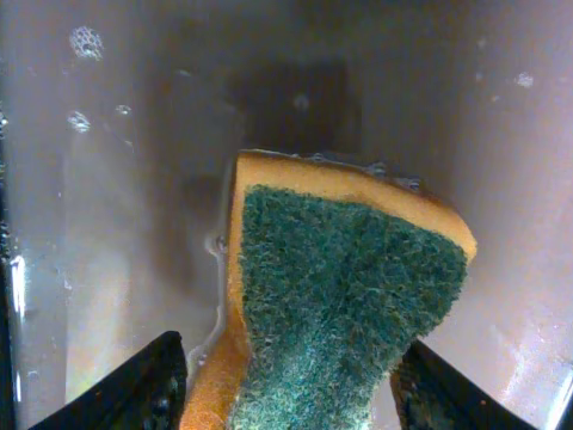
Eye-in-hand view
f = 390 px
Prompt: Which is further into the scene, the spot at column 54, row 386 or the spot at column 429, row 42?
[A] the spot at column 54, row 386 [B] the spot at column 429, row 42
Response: A

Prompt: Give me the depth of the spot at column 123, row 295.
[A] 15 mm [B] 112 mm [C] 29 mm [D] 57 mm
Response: B

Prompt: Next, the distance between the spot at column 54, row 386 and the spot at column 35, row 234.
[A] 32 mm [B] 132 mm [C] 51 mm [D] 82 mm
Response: C

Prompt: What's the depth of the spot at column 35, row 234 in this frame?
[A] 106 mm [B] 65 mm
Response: A

